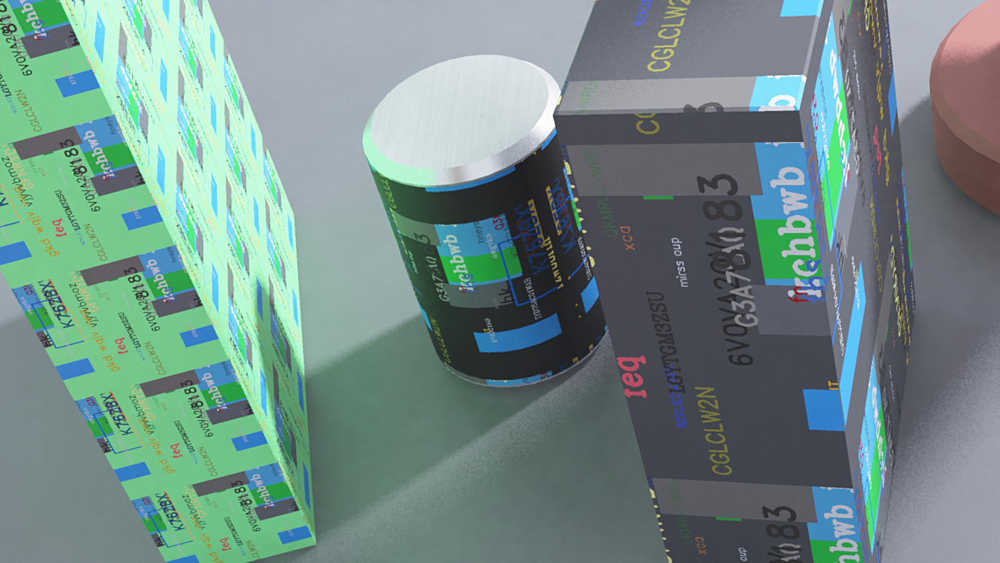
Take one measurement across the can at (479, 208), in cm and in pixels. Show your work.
Physical span ≈ 12.6 cm
Opposite edges: (450, 60), (515, 386)
Span in pixels = √((515 - 450)² + (386 - 60)²) = 332 px
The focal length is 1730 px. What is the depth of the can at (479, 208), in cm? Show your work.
Depth = focal length · physical span / span in pixels = 1730 · 12.6 / 332 = 65.7 cm
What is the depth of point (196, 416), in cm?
58.1
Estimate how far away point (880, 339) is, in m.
0.557
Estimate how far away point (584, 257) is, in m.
0.644
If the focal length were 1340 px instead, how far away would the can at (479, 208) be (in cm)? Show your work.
Depth = focal length · physical span / span in pixels = 1340 · 12.6 / 332 = 50.9 cm
